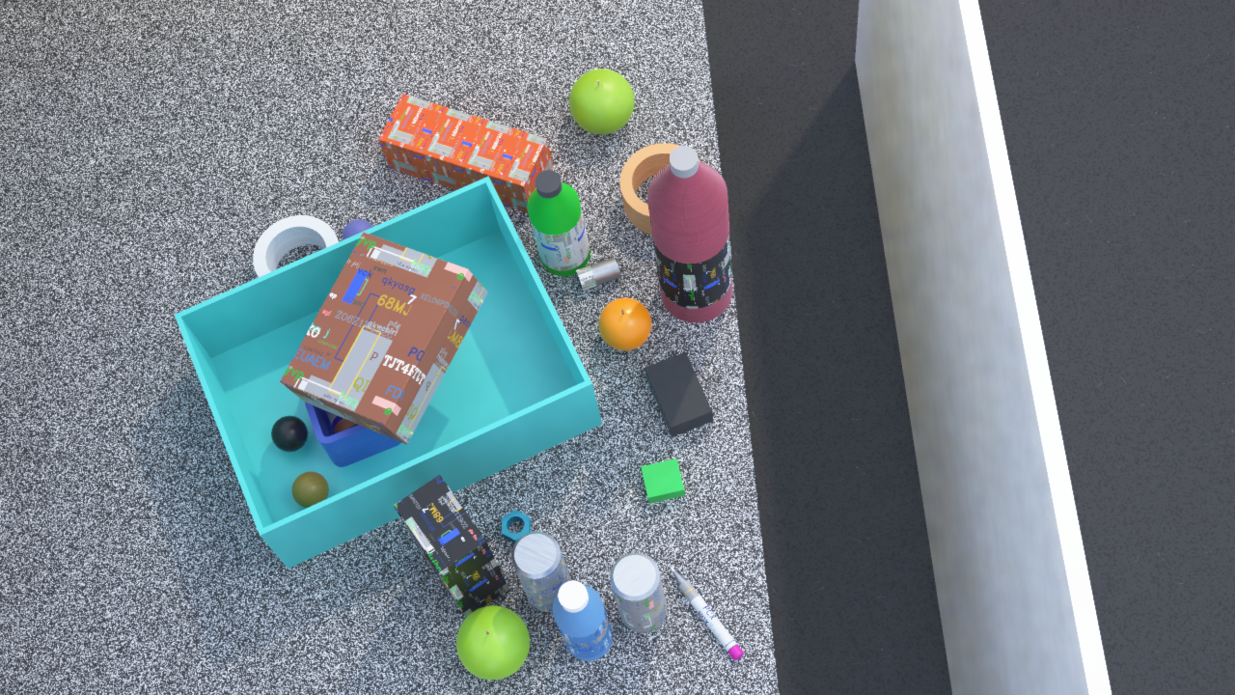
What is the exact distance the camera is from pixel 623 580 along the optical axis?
1.817 metres

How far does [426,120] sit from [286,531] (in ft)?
1.829

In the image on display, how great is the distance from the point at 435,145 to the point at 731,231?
91.4 centimetres

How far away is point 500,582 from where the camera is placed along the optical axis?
1928 mm

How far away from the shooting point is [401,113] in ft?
7.084

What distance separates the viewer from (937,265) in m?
2.295

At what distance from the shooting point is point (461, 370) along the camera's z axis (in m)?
2.080

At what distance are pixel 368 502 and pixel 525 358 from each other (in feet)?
0.892

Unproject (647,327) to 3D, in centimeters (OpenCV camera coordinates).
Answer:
(3.6, -2.3, 204.2)

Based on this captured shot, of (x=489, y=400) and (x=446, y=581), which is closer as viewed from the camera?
(x=446, y=581)

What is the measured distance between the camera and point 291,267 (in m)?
2.024

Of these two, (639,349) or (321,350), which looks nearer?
(321,350)

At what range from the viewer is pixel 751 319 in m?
2.875

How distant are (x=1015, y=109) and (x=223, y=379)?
1.540 m

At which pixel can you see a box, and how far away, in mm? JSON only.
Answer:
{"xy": [385, 337], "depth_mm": 1922}

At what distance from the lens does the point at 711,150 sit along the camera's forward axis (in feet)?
7.158

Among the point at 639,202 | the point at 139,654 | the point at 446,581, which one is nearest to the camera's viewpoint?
the point at 446,581

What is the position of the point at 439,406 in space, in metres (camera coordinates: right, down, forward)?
(-0.212, 0.071, 2.062)
